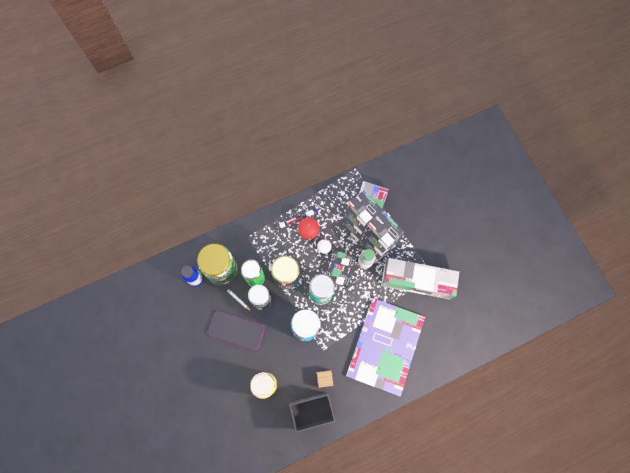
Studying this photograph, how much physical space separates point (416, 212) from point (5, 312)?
189.9 centimetres

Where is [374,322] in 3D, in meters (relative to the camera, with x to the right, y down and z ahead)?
(0.164, 0.236, 1.397)

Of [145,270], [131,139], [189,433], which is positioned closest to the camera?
[189,433]

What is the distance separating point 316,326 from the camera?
1.269m

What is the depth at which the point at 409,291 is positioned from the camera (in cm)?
142.8

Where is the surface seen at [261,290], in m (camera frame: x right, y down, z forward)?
(-0.138, 0.138, 1.293)

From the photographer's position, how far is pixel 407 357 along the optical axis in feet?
4.512

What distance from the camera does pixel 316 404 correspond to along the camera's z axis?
1.351m

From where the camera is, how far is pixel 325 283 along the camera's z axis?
131.3 cm

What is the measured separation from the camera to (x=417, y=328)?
139.6cm

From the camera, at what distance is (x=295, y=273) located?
132.9 centimetres

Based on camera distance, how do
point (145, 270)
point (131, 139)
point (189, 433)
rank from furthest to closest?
point (131, 139) > point (145, 270) > point (189, 433)

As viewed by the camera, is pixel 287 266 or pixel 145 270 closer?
pixel 287 266

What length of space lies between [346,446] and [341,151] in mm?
1360

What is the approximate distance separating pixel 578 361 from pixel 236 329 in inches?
66.33

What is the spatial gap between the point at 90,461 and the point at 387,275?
91.2 cm

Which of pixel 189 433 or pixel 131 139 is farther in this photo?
pixel 131 139

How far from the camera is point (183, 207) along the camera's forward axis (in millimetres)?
2411

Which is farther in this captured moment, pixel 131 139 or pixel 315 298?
pixel 131 139

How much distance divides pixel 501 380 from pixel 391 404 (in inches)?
43.25

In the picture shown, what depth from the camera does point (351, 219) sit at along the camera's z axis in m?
1.356

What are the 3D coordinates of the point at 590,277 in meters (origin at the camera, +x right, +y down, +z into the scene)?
(0.795, 0.119, 1.461)

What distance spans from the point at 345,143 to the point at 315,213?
111.3 centimetres
